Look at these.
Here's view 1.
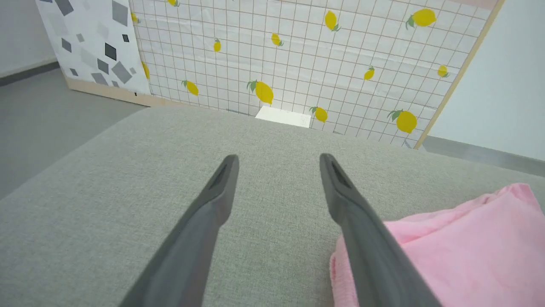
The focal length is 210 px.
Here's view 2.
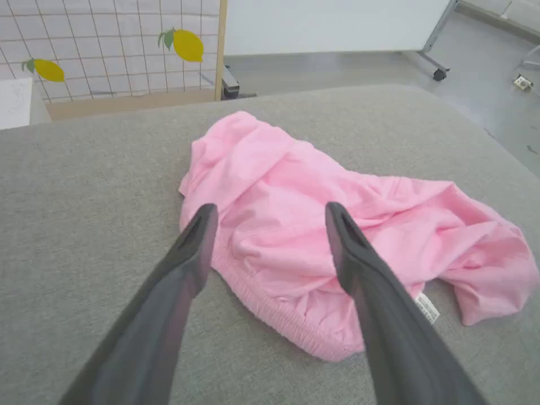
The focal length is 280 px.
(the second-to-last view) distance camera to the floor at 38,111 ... 38.0 inches
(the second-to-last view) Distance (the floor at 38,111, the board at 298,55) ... 50.0 inches
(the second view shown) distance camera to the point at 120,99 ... 28.7 inches
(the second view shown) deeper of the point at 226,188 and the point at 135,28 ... the point at 135,28
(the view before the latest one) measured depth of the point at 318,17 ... 27.0 inches
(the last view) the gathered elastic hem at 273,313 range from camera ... 6.8 inches
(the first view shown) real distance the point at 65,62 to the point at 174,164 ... 49.7 inches
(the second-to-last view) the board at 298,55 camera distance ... 30.1 inches
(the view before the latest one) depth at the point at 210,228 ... 2.8 inches
